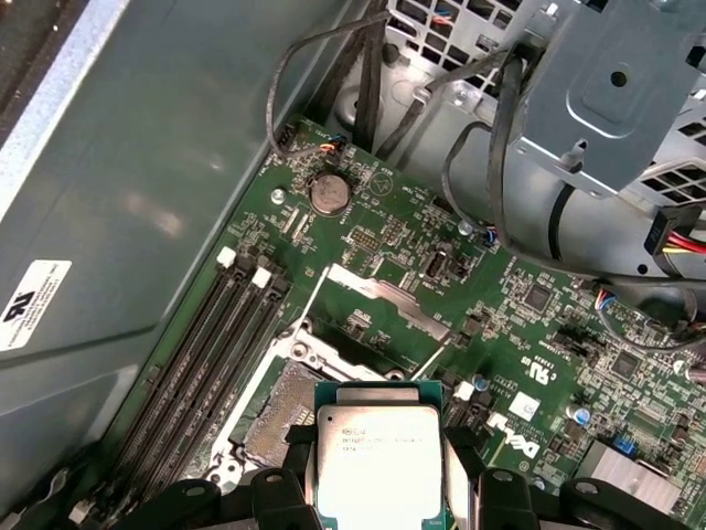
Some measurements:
How far does the camera sit from pixel (154, 375)? Roughly is fine. Answer: Looking through the camera, pixel (154, 375) is about 23 centimetres away.
Work out how far pixel (139, 176) is from the camera's viewpoint. Roughly is fine. Answer: Relative to the camera, pixel (139, 176) sits at a depth of 14 centimetres.
Check if pixel (24, 119) is closer to camera than pixel (152, 406). Yes or no? Answer: Yes
Compute the depth of pixel (603, 466) in camera coordinates. Roughly is fine. Answer: In this image, the depth of pixel (603, 466) is roughly 22 centimetres.
i need the depth for pixel (462, 258)
Roughly is fine. Answer: The camera sees pixel (462, 258) at a depth of 23 centimetres.
For this image, determine the depth of pixel (384, 356). Roughly is fine. Answer: Seen from the camera, pixel (384, 356) lies at a depth of 23 centimetres.
